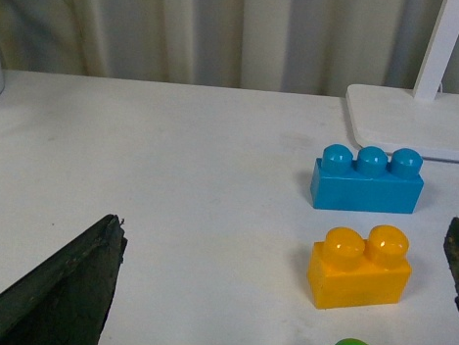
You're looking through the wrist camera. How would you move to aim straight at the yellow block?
right 70 mm, down 131 mm

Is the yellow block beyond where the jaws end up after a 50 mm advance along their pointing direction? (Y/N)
Y

